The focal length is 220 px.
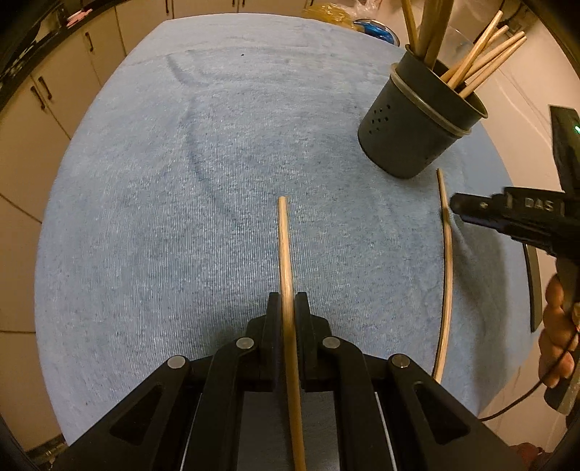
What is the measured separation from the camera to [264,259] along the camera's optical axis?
0.130 metres

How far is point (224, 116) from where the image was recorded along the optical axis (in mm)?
158

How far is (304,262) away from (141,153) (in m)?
0.147

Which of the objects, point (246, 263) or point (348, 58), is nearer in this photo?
point (246, 263)

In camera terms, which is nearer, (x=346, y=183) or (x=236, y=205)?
(x=236, y=205)

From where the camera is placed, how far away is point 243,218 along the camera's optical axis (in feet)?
0.443

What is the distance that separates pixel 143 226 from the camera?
0.395 feet

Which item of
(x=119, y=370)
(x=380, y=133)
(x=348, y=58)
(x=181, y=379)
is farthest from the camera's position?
(x=348, y=58)

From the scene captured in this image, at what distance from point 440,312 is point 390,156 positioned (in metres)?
0.136

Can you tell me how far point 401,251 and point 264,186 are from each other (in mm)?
110

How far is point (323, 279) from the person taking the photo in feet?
0.438

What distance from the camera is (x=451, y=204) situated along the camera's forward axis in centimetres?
16.4

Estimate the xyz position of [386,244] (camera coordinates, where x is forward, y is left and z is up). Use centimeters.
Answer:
(15.0, -7.1, -0.2)

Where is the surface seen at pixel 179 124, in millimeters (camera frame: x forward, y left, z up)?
(148, 89, 96)

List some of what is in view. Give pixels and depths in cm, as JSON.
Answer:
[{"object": "wooden chopstick", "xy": [285, 246], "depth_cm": 13.5}, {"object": "blue cloth", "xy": [181, 180], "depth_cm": 13.4}, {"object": "dark grey utensil cup", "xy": [413, 123], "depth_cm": 12.7}]

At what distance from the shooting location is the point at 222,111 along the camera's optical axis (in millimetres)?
159

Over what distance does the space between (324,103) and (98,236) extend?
0.224 m

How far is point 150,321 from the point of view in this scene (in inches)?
4.15
